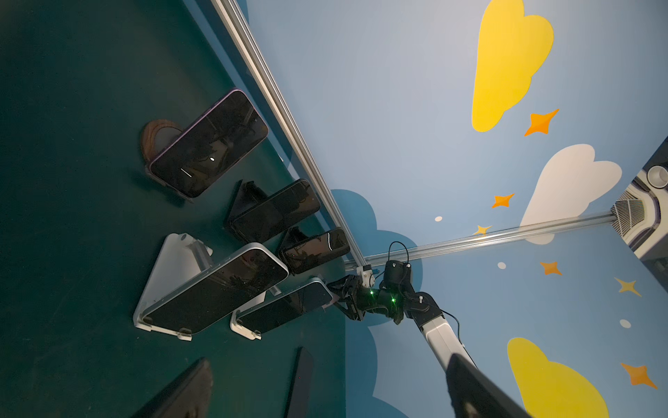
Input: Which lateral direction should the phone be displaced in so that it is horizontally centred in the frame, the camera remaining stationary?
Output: right
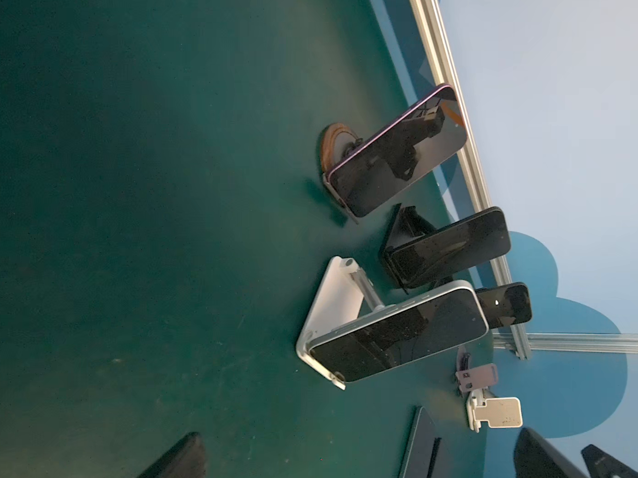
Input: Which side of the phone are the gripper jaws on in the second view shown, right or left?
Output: left
